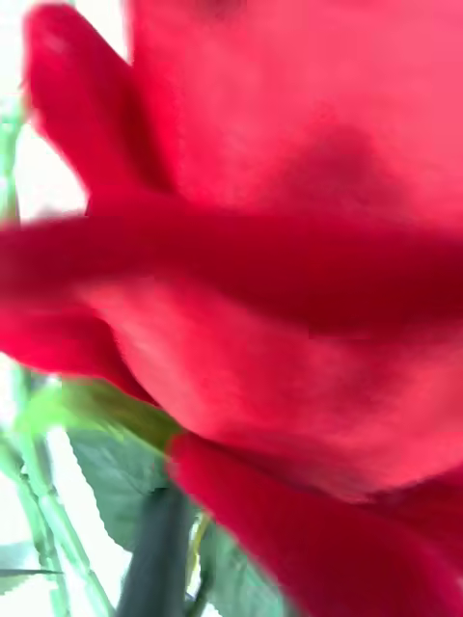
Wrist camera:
Of the pair the spot at pixel (87,585) and the spot at pixel (34,156), the one farther out is the spot at pixel (87,585).
The scene depth at the spot at pixel (62,492) is 0.119m.
The distance between the lens and the spot at pixel (35,592) is 0.135m.
The actual distance between the spot at pixel (34,156) and the spot at pixel (65,560) is close to 0.129m.
The spot at pixel (43,560) sits 0.129m from the camera.
The actual distance between the spot at pixel (62,492) and the spot at pixel (59,571) is close to 0.036m.
As the crow flies, the spot at pixel (43,560) to the spot at pixel (87,585) is 0.018m.
Measured from the camera, the spot at pixel (65,560) is 0.129m away.
